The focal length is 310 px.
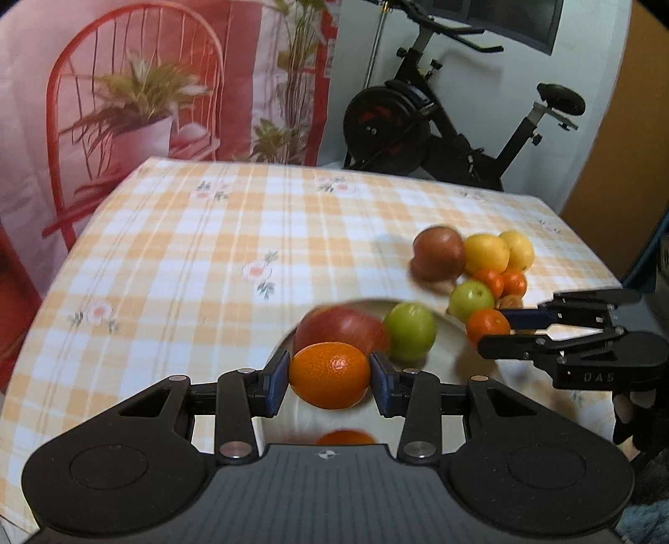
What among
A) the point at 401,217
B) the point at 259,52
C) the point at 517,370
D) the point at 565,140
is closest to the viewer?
the point at 517,370

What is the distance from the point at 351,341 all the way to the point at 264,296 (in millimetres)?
124

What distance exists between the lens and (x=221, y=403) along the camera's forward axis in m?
0.081

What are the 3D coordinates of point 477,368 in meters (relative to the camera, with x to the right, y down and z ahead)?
(0.131, 0.074, 0.244)

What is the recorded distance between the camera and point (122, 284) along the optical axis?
0.271 metres

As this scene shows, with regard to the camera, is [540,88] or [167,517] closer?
[167,517]

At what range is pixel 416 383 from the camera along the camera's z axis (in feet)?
0.318

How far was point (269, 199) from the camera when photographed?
0.418 metres

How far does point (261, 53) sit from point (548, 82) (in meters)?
1.249

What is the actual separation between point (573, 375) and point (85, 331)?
379 millimetres

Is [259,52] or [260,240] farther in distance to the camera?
[259,52]

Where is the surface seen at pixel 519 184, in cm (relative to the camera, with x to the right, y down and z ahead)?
(94.9, -49.1, 127.8)

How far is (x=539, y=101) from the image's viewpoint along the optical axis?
1002 mm

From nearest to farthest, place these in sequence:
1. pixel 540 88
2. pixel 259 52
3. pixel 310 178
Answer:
pixel 310 178 → pixel 259 52 → pixel 540 88

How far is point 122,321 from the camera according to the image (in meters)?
0.241

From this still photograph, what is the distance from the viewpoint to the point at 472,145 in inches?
52.56

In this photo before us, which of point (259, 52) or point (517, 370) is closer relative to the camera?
point (517, 370)

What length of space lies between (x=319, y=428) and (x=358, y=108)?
1.520 m

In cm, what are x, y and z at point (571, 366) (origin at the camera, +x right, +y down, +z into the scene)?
(14.2, 4.8, 13.6)

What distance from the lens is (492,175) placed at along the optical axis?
1125mm

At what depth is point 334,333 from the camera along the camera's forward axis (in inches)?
7.81

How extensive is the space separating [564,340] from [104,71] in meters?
0.669

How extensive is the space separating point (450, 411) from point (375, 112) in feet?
4.937
